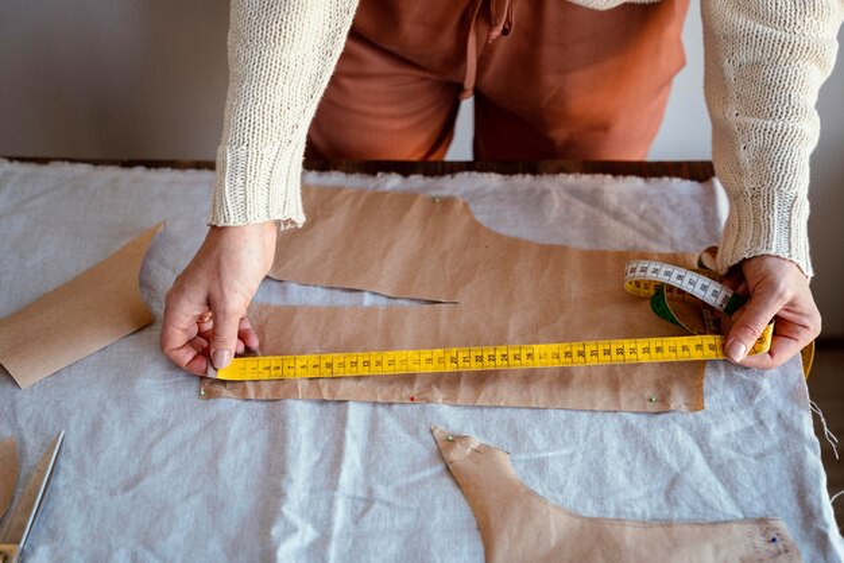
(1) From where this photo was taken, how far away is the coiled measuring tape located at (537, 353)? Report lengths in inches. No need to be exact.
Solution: 33 inches.
